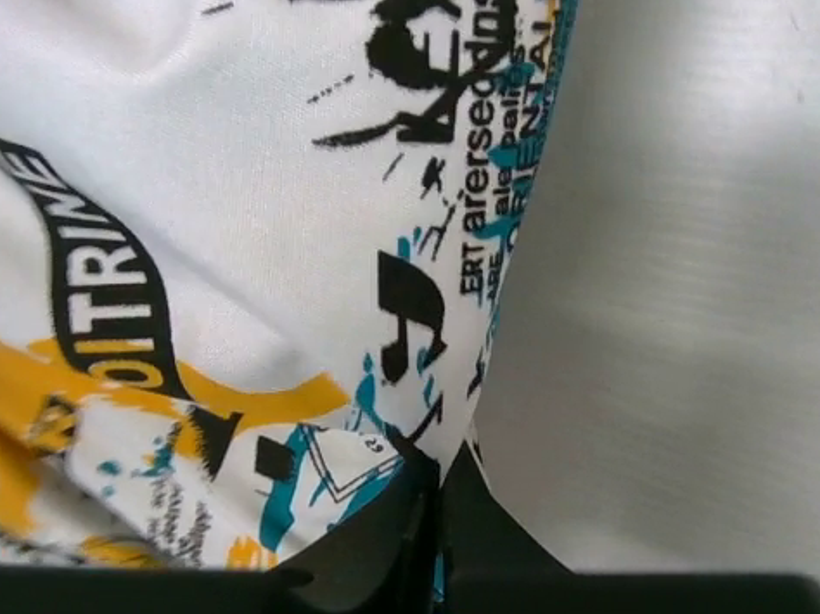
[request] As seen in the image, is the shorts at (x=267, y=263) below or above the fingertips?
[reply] Above.
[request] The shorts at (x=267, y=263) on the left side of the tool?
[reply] Yep.
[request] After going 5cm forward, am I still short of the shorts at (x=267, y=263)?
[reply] Nope.
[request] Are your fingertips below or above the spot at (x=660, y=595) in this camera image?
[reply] Above.
